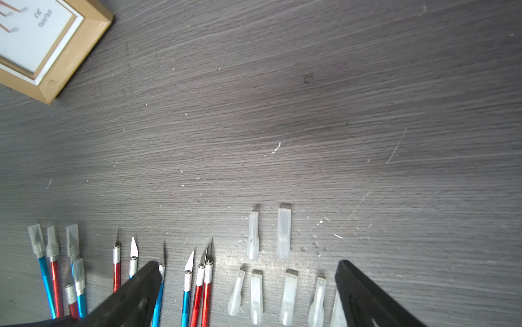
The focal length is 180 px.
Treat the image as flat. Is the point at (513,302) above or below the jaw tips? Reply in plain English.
In the image, the point at (513,302) is below the jaw tips.
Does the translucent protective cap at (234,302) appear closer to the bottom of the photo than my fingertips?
Yes.
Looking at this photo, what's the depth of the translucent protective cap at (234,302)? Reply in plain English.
The translucent protective cap at (234,302) sits about 7.5 in away.
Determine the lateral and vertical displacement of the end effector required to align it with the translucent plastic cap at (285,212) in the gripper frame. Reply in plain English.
To line the gripper up with the translucent plastic cap at (285,212) in its own frame, it should move 1.2 in to the right and 1.0 in down.
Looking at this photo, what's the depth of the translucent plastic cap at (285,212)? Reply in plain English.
The translucent plastic cap at (285,212) sits about 6.7 in away.
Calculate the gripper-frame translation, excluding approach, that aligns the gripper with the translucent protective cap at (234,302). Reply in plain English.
Shift it 0.8 in to the left and 4.6 in down.
